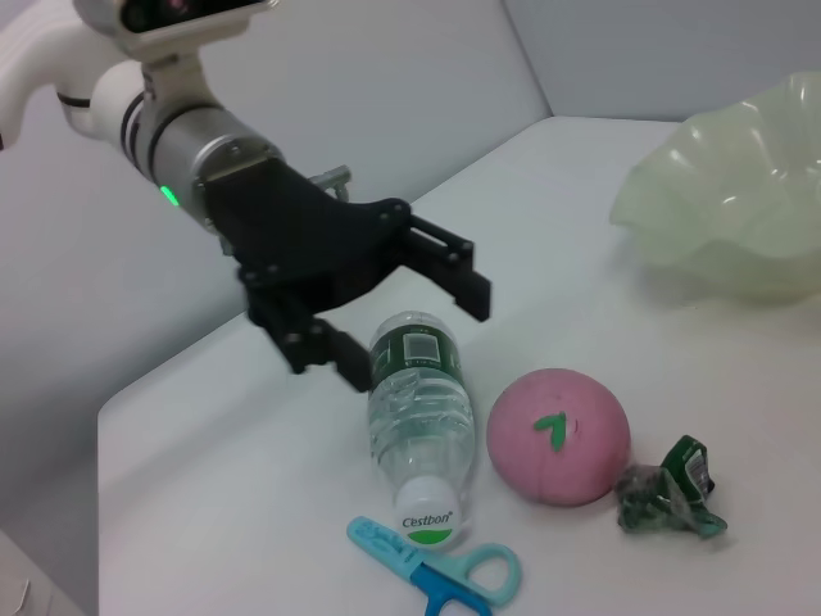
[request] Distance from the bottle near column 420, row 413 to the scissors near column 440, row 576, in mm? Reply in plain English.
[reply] Approximately 82 mm.
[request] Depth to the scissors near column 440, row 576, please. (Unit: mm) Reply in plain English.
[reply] Estimated at 371 mm.
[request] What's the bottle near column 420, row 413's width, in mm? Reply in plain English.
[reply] The bottle near column 420, row 413: about 57 mm.
